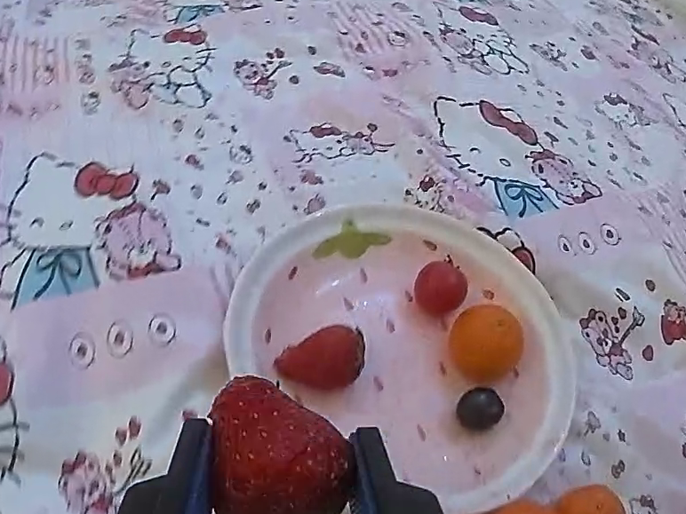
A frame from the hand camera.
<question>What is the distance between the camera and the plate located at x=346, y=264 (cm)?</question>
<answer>33.8</answer>
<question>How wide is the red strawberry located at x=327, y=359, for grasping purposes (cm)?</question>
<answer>3.1</answer>
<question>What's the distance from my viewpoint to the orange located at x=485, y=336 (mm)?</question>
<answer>285</answer>
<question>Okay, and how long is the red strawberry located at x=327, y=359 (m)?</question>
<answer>0.046</answer>
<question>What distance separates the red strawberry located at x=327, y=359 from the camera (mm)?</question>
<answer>277</answer>
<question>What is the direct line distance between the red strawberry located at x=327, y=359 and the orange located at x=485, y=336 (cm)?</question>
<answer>8.9</answer>
